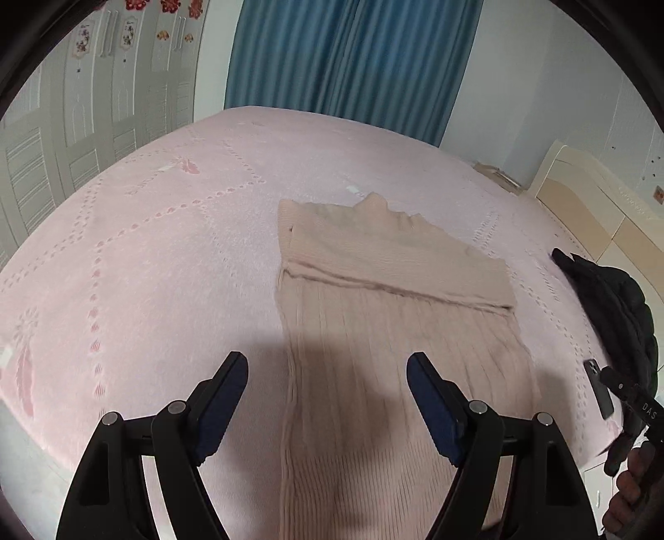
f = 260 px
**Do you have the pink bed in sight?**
Yes.

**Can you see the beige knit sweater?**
Yes.

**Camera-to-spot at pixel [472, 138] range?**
The camera's distance to the spot at pixel [472, 138] comes out to 1626 mm.

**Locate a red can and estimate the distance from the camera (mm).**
I can't spot any red can.

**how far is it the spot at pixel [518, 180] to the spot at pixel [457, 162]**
A string stretched from the spot at pixel [518, 180] to the spot at pixel [457, 162] would measure 1005 mm.

